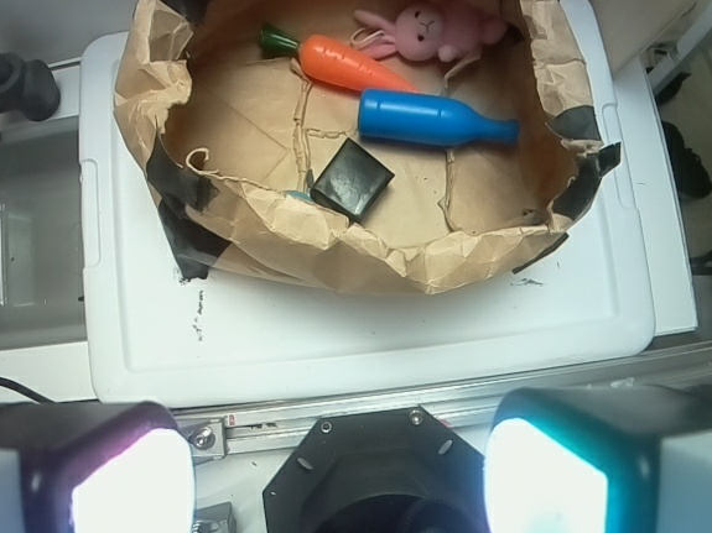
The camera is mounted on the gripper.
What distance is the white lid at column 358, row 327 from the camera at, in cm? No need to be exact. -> The white lid at column 358, row 327 sits 29 centimetres from the camera.
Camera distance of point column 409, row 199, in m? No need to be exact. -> Point column 409, row 199 is at a depth of 0.30 metres.
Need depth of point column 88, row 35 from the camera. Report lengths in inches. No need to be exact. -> The distance from the camera to point column 88, row 35 is 12 inches.
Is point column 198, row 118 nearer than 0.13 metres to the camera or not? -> no
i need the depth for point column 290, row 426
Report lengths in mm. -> The range from the camera to point column 290, row 426 is 275 millimetres.
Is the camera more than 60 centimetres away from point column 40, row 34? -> no
